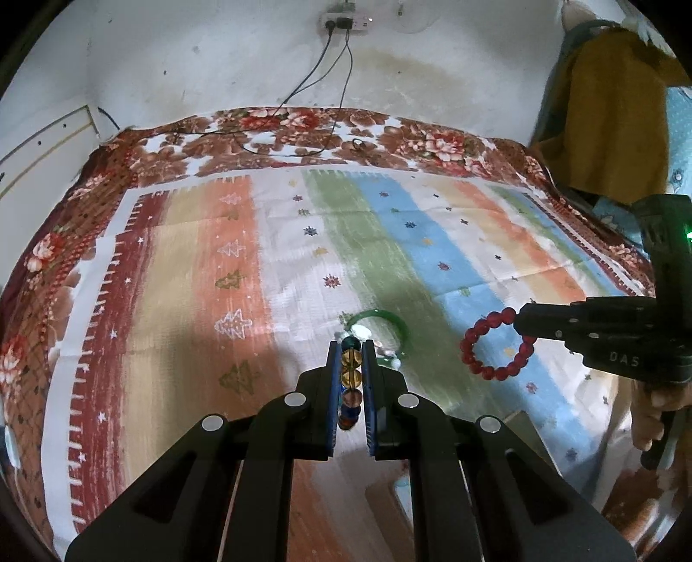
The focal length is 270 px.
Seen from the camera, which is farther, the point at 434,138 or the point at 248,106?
the point at 434,138

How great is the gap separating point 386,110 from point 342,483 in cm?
114.2

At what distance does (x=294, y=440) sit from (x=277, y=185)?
0.53m

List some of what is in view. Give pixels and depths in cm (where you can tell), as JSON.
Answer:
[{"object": "multicolour bead bracelet", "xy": [351, 381]}, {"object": "floral blanket", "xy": [302, 126], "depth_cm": 77.2}, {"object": "striped cloth", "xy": [302, 241], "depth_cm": 39.8}]

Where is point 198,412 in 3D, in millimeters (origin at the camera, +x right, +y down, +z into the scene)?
(-142, 119, 199)

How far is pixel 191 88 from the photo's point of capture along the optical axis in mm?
619

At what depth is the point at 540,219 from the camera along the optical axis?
0.70 metres

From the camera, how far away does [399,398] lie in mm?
78

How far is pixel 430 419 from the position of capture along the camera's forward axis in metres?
0.07

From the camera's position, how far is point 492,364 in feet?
0.96

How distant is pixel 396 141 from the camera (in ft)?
2.68

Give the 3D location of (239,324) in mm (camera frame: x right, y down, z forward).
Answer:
(-124, 43, 279)

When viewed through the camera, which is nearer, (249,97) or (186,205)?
(186,205)

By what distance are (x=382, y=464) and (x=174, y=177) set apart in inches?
26.87

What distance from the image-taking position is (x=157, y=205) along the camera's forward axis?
0.41 metres

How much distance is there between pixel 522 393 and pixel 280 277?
0.35 metres

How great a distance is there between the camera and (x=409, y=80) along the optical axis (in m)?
0.81

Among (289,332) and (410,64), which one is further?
(410,64)
